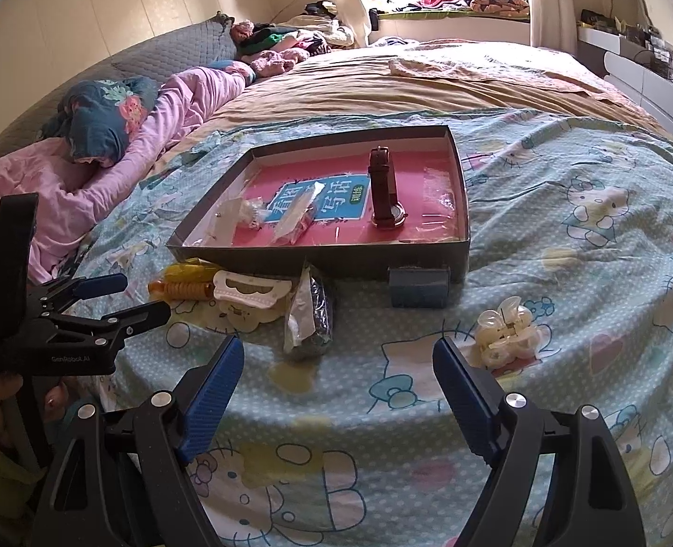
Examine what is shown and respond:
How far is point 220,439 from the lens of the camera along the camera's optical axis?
0.164 m

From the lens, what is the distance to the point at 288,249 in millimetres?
229

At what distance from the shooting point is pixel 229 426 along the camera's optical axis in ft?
0.532

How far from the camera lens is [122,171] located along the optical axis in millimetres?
564

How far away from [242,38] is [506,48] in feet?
6.063

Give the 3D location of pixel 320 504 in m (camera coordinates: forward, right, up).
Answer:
(0.127, -0.009, -0.133)

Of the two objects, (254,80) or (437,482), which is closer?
(437,482)

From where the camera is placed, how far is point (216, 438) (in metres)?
0.165

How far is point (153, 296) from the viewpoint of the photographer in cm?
26.2

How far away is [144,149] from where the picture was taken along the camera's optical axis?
63.7 cm

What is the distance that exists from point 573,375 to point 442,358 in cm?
11.1

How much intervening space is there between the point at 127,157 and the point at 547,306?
2.949 ft

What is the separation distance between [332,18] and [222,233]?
8.709ft

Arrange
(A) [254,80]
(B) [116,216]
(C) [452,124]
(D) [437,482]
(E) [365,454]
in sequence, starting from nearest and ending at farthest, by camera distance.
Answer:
(D) [437,482], (E) [365,454], (C) [452,124], (B) [116,216], (A) [254,80]

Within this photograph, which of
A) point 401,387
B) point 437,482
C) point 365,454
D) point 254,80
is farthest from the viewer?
point 254,80

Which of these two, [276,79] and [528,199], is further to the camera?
[276,79]

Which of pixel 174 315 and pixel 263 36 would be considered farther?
pixel 263 36

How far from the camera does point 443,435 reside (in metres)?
0.133

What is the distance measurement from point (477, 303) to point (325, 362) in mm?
117

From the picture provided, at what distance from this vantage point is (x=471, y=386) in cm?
8.4

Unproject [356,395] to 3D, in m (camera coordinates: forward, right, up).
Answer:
(0.172, 0.013, -0.077)

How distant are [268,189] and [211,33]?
2.075m

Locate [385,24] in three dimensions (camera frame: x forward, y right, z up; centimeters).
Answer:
(194.6, 45.9, 234.7)
